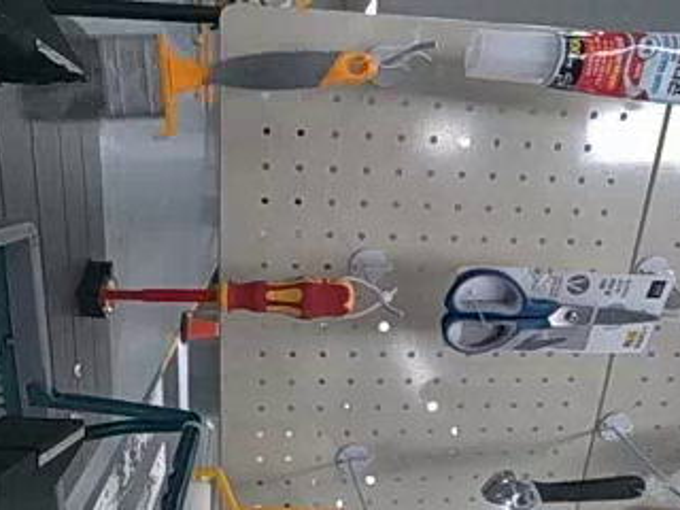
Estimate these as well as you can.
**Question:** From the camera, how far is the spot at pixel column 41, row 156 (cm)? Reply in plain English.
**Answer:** Estimated at 60.1 centimetres.

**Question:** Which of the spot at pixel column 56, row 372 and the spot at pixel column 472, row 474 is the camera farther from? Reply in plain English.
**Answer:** It would be the spot at pixel column 56, row 372.

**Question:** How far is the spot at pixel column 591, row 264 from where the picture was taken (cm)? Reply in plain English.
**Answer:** I'd say 46.1 centimetres.

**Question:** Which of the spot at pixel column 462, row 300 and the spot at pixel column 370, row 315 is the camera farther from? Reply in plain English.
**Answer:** The spot at pixel column 370, row 315 is the more distant one.

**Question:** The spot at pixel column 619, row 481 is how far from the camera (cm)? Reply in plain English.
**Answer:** I'd say 41.8 centimetres.

